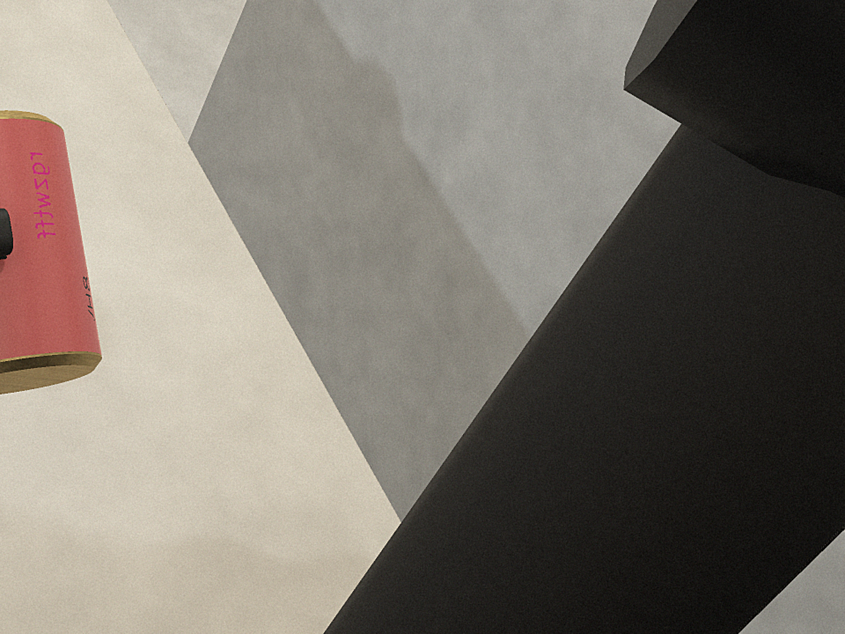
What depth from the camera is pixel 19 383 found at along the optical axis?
0.70 metres

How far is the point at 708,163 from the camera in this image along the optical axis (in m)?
0.31

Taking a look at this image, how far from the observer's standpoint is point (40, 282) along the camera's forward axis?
67.3cm

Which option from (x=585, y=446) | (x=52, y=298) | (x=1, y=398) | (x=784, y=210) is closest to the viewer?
(x=784, y=210)

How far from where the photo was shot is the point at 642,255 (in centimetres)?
32.5

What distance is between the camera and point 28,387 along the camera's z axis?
72.0cm

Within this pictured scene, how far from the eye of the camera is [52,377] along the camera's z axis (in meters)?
0.70

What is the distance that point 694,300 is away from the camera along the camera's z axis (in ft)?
1.02

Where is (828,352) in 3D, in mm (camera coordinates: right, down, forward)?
(74, 7, 299)

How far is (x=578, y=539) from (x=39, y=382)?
16.30 inches

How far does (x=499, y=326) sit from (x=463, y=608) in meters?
1.01

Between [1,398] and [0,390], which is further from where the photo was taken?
[1,398]

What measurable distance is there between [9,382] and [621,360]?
0.42 m

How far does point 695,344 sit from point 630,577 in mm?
62

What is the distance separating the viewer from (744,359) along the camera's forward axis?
1.014 ft

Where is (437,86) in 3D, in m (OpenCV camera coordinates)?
(0.013, -0.197, 1.397)

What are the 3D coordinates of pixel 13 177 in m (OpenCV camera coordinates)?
(-0.169, -0.058, 0.677)

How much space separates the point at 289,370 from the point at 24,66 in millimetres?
262

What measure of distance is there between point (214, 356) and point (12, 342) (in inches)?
10.97

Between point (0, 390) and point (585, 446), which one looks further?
point (0, 390)

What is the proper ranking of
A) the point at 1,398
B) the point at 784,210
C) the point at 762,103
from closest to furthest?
the point at 762,103 < the point at 784,210 < the point at 1,398

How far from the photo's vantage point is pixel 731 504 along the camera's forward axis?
330 mm

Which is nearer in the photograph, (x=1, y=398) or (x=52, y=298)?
(x=52, y=298)
